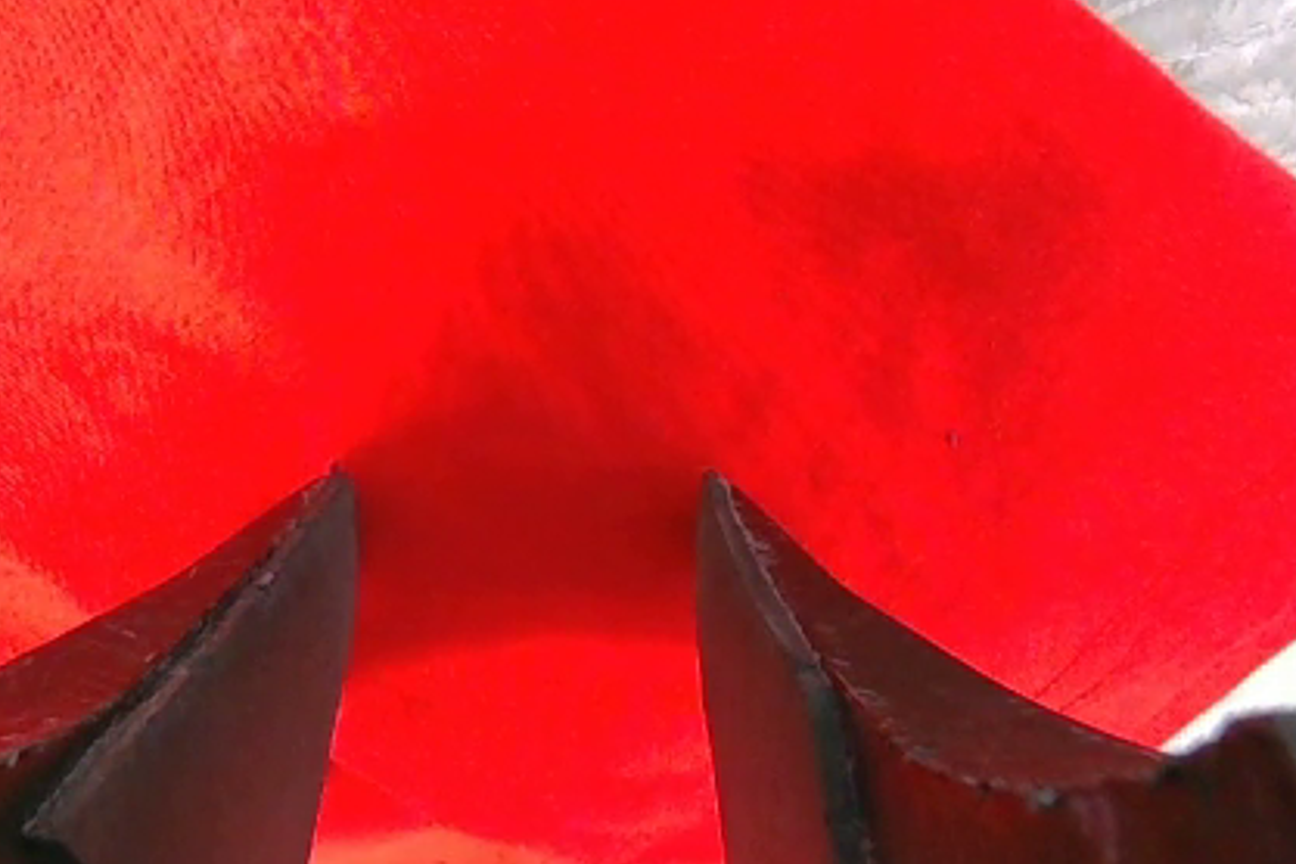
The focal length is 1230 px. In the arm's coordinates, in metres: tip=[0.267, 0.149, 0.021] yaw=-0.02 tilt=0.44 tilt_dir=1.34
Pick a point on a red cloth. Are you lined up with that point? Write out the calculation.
Red cloth: at (144, 73)
Spot straight below the gripper: (519, 490)
Error right in the picture: about -0.039 m
Error up in the picture: about 0.053 m
Picture right, in the arm's axes = (cos(yaw), sin(yaw)) = (cos(-0.02), sin(-0.02)) = (1.000, -0.020)
Picture up, in the arm's axes = (-sin(yaw), cos(yaw)) = (0.020, 1.000)
Move = error right * picture right + error up * picture up = -0.039 * (1.000, -0.020) + 0.053 * (0.020, 1.000) = (-0.038, 0.054) m
New position = tip + move = (0.267, 0.149) + (-0.038, 0.054) = (0.229, 0.203) m
Length of the move = sqrt((-0.038)^2 + 0.054^2) = 0.066 m
Lined up (within 0.02 m)? 0.066 >= 0.02, so no
